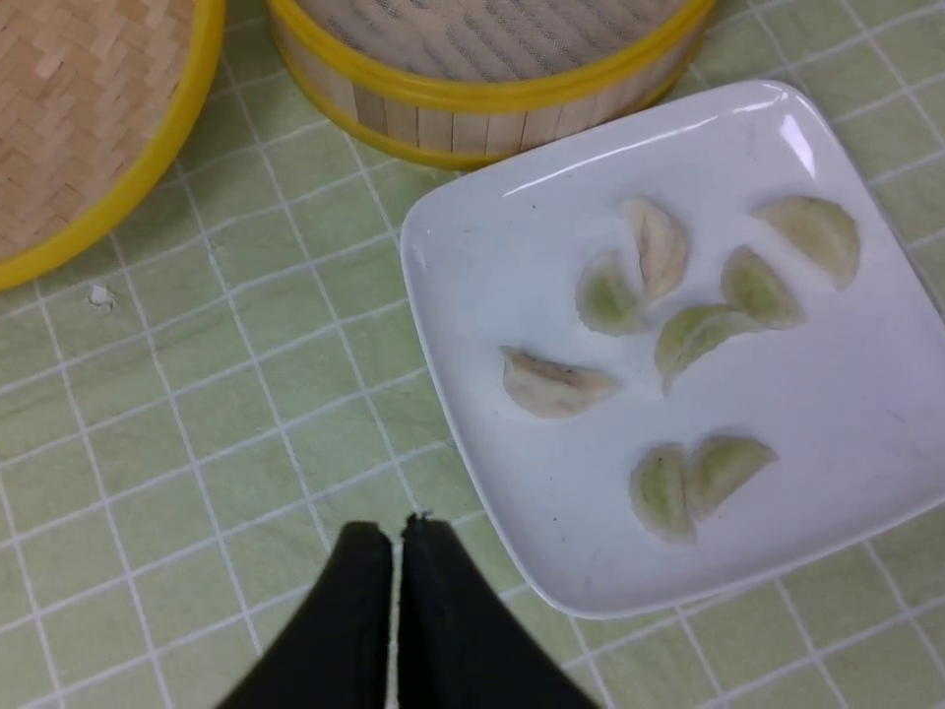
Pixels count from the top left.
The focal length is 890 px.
Planning a pinch grasp: is the plate at 850,390 narrower than the 100mm finger gap? Write 1 for yes and 0 for no. 0
